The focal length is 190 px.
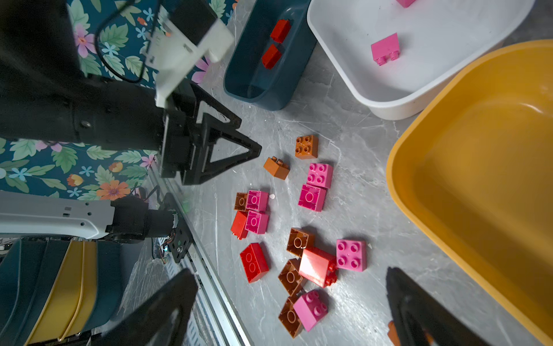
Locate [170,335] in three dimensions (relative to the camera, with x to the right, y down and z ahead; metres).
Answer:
(-0.047, 0.064, 0.079)

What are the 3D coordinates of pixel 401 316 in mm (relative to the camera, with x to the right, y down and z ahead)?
(50, 59, 83)

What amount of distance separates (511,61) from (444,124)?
0.064m

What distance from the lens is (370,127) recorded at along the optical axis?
0.277m

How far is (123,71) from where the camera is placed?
57.2 cm

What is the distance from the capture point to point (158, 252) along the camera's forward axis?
0.524 metres

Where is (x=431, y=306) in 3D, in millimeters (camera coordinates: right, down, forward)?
(53, 46, 69)

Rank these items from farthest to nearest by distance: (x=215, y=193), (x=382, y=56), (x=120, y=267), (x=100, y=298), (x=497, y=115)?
(x=120, y=267)
(x=100, y=298)
(x=215, y=193)
(x=382, y=56)
(x=497, y=115)

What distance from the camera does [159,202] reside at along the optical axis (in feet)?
1.908

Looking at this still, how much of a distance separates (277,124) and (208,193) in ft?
0.771

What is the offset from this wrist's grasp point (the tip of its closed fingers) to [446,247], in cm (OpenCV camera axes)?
(12.5, 0.8, 6.0)

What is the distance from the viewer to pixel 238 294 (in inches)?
13.62

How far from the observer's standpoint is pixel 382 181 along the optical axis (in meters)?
0.253

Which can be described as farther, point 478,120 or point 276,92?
point 276,92

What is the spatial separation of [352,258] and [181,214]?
451 millimetres

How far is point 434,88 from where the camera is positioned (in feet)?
0.607

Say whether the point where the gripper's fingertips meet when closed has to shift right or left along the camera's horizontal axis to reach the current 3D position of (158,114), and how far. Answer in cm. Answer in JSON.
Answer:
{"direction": "left", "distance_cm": 12.2}

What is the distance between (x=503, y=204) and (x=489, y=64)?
12.1 cm

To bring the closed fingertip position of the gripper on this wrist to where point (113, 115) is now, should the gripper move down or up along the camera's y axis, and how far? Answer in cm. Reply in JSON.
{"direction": "up", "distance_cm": 9.2}

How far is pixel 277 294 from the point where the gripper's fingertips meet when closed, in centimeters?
24.6

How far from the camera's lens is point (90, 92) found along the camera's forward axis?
150mm

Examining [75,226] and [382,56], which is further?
[75,226]

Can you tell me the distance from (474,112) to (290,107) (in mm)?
261

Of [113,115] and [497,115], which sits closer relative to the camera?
[113,115]

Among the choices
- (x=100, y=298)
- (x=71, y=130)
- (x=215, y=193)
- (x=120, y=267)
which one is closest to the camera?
(x=71, y=130)

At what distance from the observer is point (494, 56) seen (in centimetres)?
16.0

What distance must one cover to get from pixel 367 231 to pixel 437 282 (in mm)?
80
